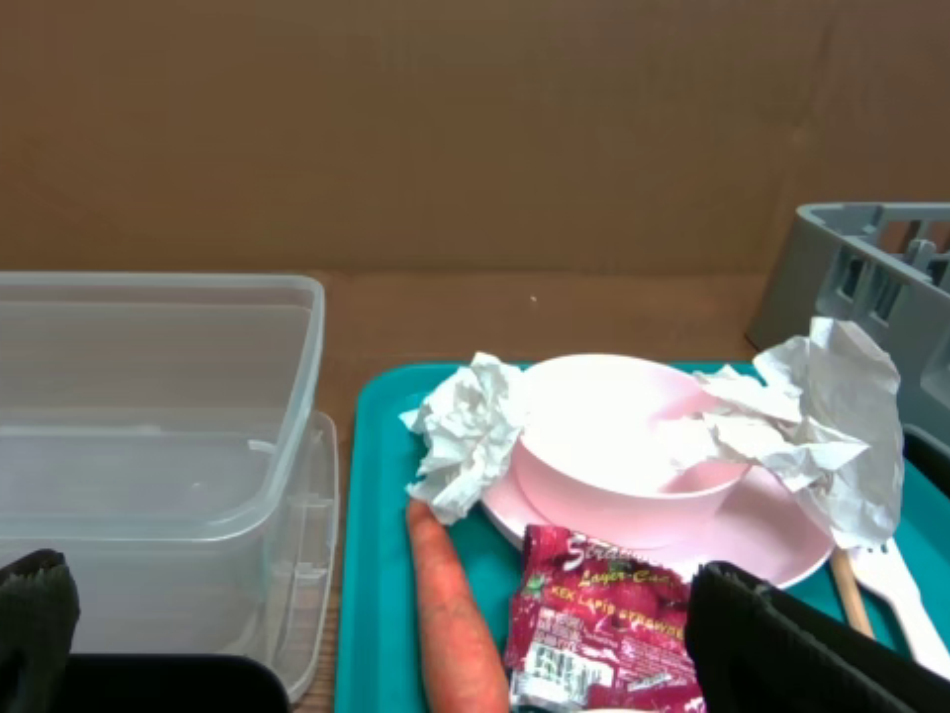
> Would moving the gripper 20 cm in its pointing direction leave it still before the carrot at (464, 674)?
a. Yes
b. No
b.
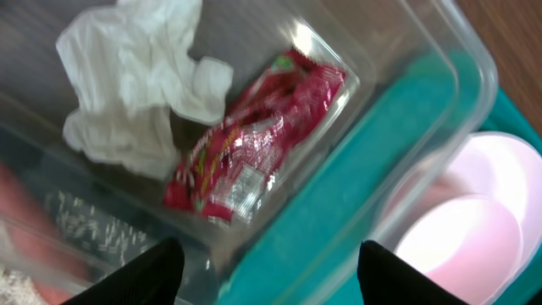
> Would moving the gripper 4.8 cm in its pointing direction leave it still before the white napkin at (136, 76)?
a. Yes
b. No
a.
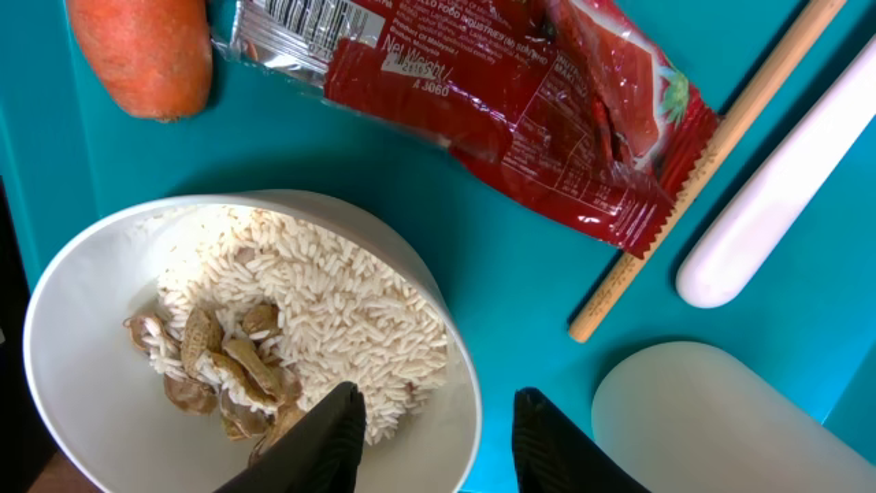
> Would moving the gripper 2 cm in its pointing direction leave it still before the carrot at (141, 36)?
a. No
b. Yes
b.
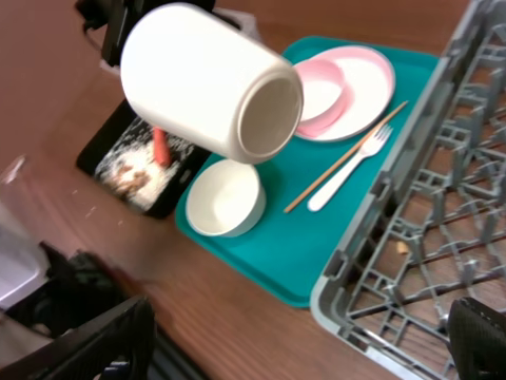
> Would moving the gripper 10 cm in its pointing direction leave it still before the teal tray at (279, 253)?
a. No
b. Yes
b.
